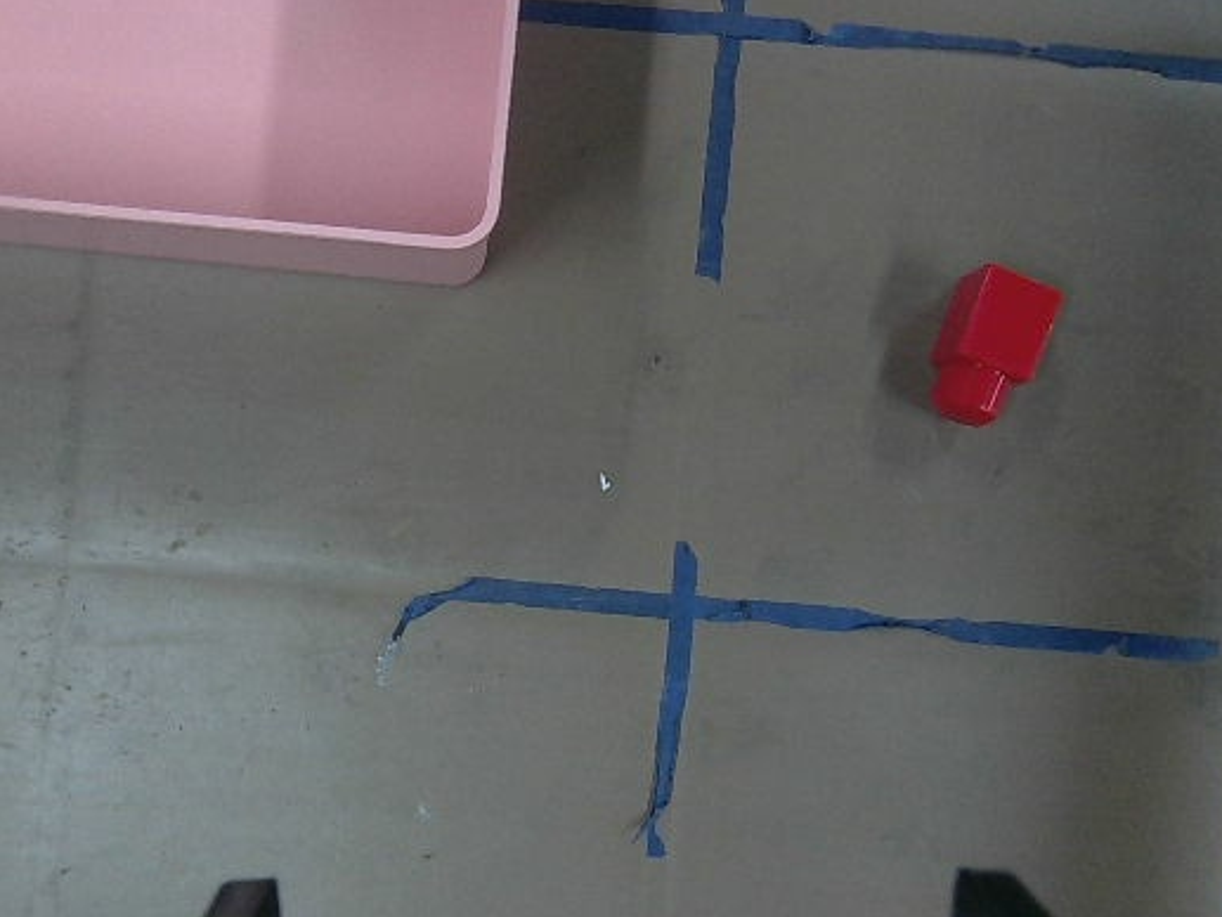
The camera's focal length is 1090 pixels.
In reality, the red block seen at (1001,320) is 4 centimetres wide.
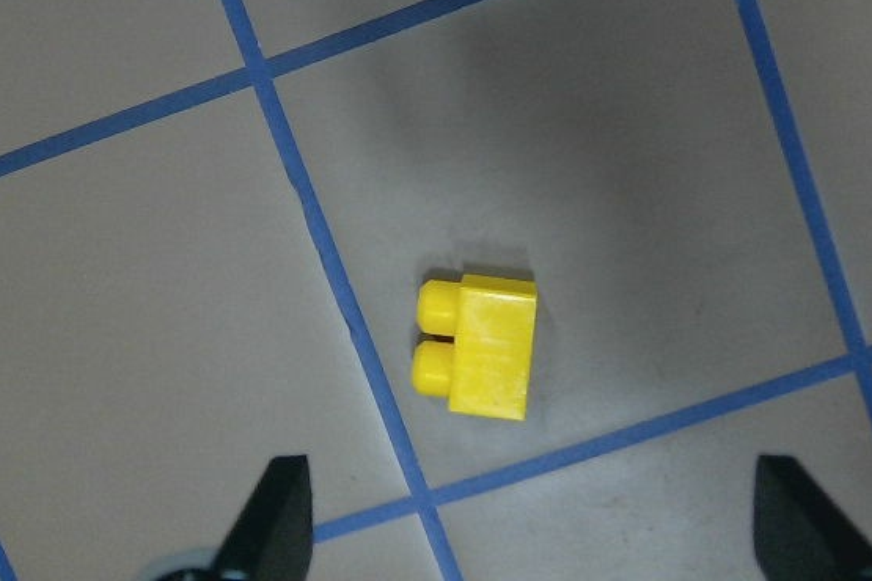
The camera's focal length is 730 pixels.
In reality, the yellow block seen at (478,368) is 5 centimetres wide.
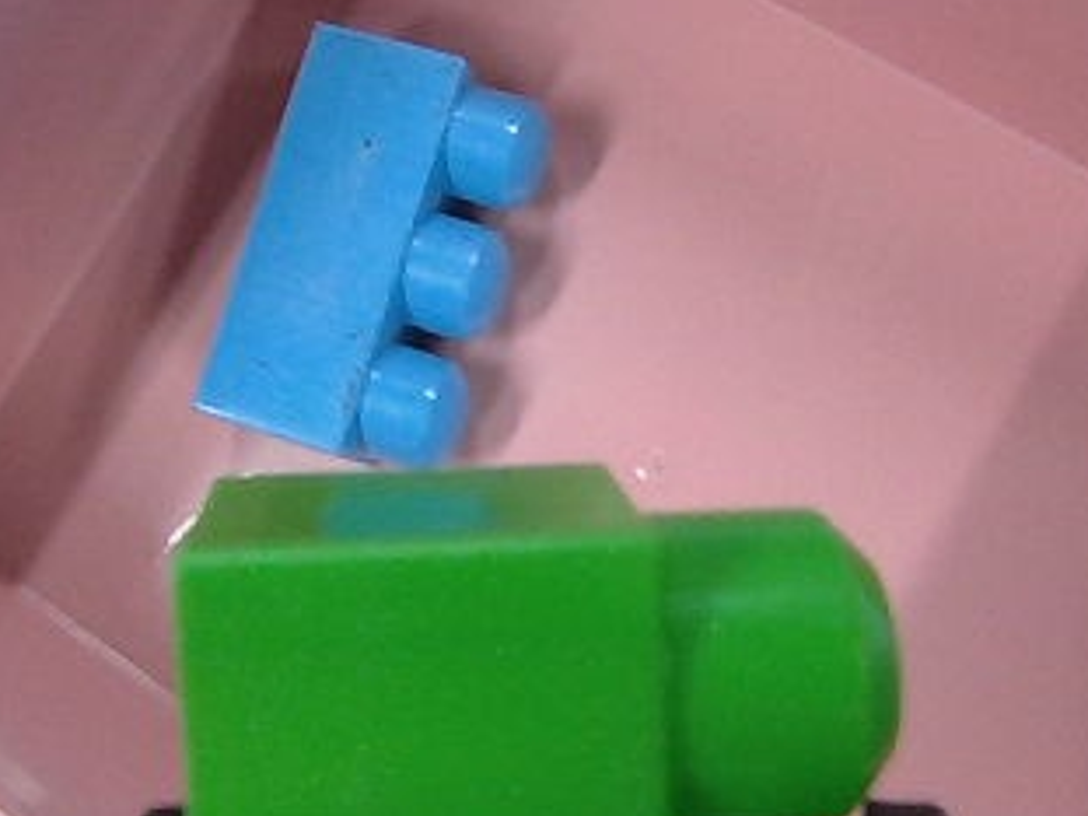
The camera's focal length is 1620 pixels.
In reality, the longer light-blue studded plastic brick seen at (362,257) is 6 centimetres wide.
